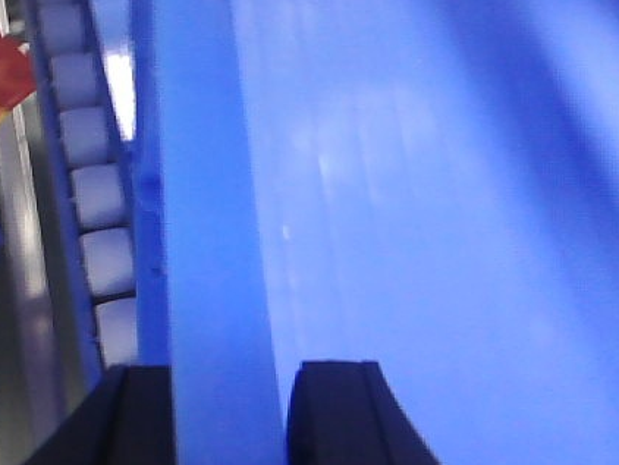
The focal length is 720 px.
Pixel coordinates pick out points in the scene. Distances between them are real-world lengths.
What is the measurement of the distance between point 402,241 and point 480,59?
107 mm

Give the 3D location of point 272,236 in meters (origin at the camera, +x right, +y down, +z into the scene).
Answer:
(-0.015, 0.002, 0.293)

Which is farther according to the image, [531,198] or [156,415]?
[531,198]

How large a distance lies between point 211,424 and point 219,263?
0.113 ft

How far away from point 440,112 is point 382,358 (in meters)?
0.118

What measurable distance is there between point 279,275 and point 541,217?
11.7cm

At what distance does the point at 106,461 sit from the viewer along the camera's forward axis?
86 mm

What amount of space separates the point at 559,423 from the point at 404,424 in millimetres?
210

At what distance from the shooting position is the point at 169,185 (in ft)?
0.421

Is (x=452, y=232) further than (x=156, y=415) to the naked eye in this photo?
Yes

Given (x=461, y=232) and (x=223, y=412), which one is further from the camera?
(x=461, y=232)

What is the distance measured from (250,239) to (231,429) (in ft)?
0.133

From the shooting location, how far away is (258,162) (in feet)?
0.993

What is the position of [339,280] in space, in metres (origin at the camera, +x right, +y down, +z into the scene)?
(0.011, 0.019, 0.285)

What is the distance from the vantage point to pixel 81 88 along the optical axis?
0.388 meters

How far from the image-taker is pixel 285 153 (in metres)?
0.304

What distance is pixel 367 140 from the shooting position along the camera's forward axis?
312mm

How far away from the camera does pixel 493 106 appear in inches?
13.27

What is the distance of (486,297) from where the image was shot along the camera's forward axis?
0.296 m

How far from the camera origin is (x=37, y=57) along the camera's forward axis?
1.280 ft

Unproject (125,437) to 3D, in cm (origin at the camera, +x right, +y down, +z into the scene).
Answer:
(-2.3, 2.6, 9.0)
